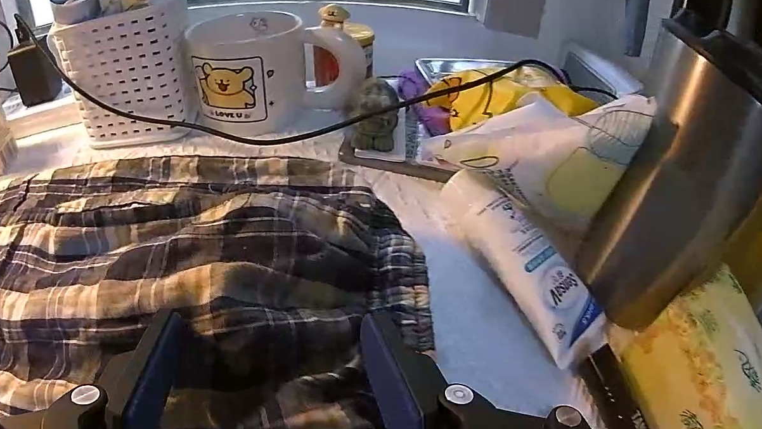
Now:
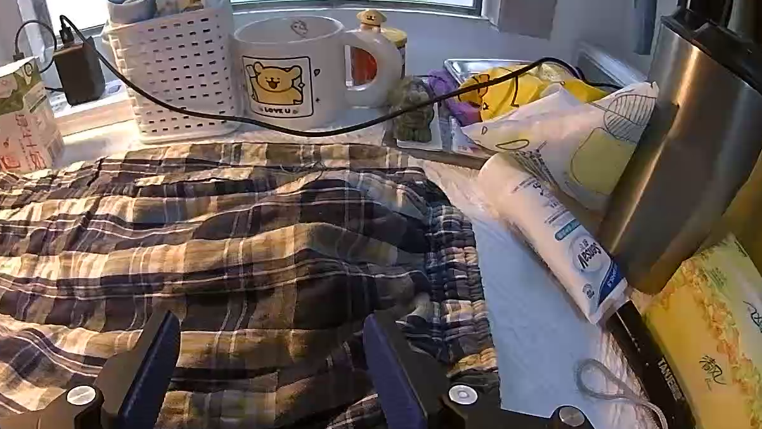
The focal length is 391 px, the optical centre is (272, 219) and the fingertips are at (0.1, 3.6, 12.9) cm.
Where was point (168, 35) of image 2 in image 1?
[113, 36]
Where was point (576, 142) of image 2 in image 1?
[553, 162]
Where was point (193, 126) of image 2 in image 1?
[141, 131]
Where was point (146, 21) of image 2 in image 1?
[90, 22]
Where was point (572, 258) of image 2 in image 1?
[542, 293]
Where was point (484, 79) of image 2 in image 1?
[455, 83]
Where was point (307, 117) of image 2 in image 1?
[261, 122]
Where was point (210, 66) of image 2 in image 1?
[157, 67]
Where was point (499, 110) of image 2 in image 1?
[470, 119]
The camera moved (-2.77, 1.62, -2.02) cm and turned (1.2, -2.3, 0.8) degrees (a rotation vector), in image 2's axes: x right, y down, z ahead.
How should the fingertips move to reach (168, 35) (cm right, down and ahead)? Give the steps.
Match in image 1: (113, 36)
Lens distortion: too large to triangulate
Depth ≈ 27.6 cm
Right of the camera ≈ -8.1 cm
Down from the camera ≈ -14.4 cm
Offset = (right, down, depth) − fingertips = (-8.1, -14.4, 27.6) − (0.1, 3.6, 12.9) = (-8.2, -18.0, 14.7) cm
Between the fingers? no
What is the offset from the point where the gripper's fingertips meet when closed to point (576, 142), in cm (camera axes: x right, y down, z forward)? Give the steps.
Match in image 1: (553, 162)
Lens distortion: too large to triangulate
Depth ≈ 15.8 cm
Right of the camera ≈ 16.2 cm
Down from the camera ≈ -4.1 cm
Offset = (right, down, depth) − fingertips = (16.2, -4.1, 15.8) − (0.1, 3.6, 12.9) = (16.1, -7.7, 2.9) cm
Between the fingers? no
